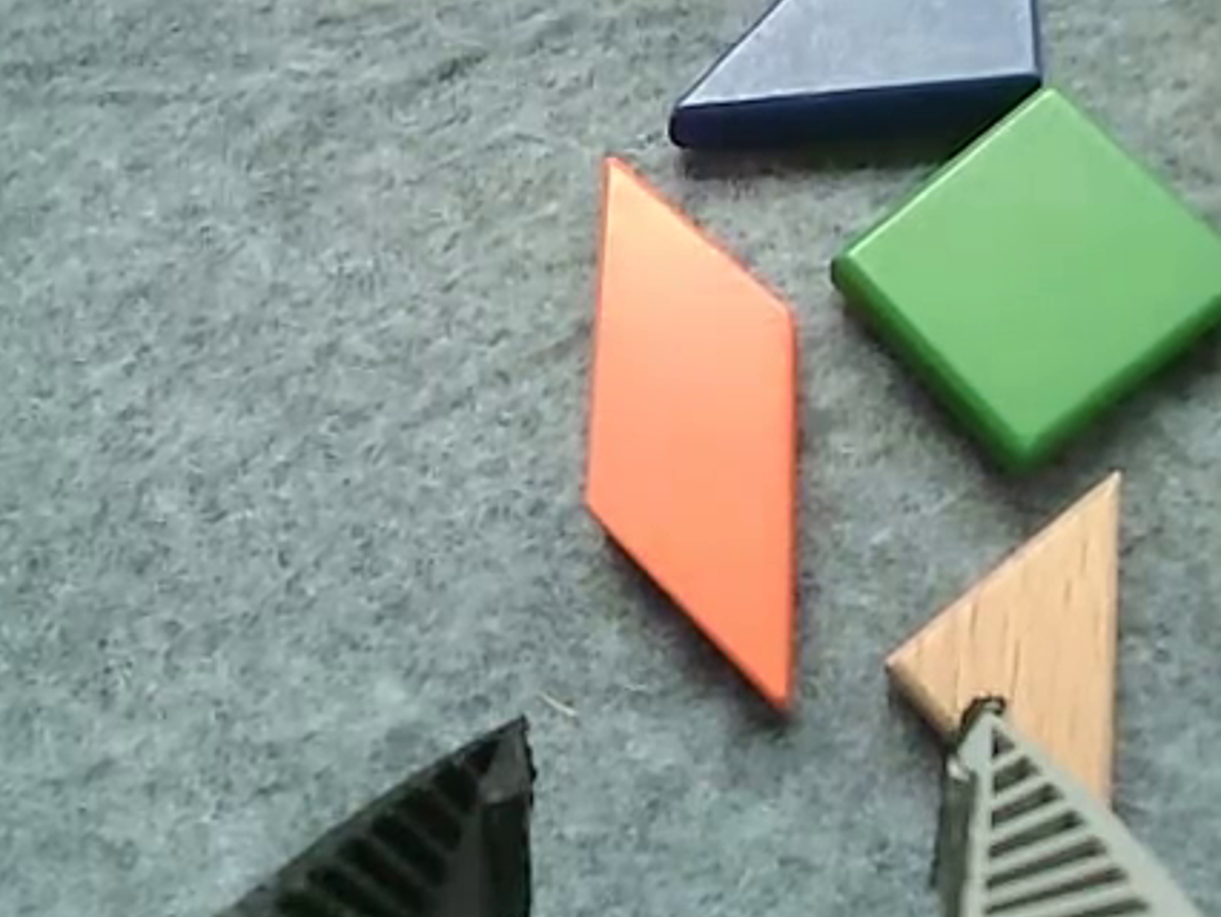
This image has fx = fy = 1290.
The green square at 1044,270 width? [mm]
36 mm
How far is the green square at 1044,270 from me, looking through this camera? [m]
0.15 m
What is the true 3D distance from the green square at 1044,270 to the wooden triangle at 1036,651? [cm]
5 cm
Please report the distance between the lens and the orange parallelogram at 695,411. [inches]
6 in
